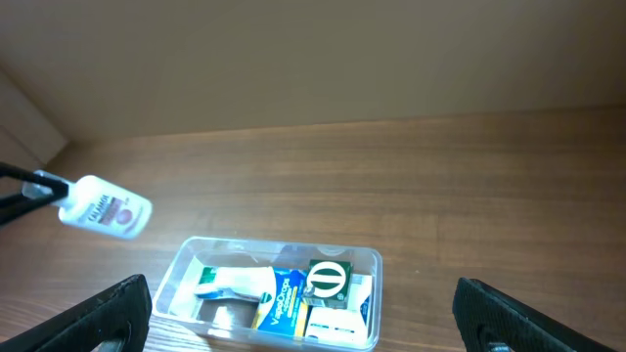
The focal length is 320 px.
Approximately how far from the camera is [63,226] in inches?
29.59

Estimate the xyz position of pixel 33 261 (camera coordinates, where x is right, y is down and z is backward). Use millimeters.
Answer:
(-605, 190, -688)

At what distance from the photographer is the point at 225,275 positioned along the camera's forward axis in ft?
1.711

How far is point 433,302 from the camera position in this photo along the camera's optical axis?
0.466m

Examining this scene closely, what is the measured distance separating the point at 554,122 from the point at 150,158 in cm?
98.7

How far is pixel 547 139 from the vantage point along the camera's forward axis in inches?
25.20

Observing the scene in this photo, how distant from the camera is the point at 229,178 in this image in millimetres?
751

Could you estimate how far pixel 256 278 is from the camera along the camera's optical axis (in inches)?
20.02

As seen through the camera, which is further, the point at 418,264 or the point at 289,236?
the point at 289,236

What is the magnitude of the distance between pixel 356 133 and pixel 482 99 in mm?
289

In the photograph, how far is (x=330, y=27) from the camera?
0.638 meters

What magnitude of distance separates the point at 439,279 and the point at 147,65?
2.589 ft

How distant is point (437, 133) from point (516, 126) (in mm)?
163

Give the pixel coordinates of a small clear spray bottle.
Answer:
(103, 207)

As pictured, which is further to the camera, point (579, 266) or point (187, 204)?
point (187, 204)

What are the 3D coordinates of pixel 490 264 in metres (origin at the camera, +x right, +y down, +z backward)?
(0.280, 0.139, -0.489)

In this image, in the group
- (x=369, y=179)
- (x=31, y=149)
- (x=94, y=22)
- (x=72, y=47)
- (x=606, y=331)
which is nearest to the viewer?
(x=606, y=331)

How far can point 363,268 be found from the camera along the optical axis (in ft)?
1.527
